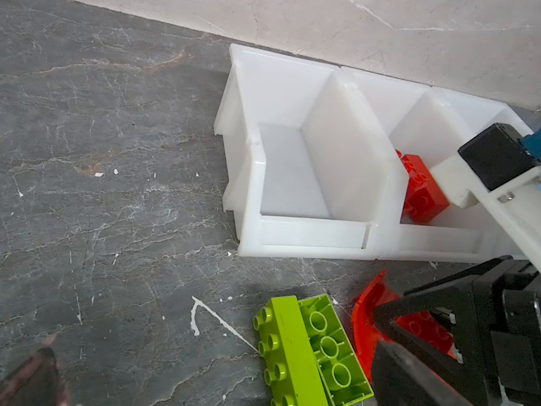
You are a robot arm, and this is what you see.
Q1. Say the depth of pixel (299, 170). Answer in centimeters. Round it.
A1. 35 cm

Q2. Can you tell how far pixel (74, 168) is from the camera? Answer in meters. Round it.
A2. 0.25 m

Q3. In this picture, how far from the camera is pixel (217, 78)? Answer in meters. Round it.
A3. 0.40 m

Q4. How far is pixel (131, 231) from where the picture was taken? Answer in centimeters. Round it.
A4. 24 cm

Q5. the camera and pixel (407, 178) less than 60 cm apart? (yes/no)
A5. Yes

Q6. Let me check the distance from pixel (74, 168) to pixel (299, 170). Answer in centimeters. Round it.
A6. 22 cm

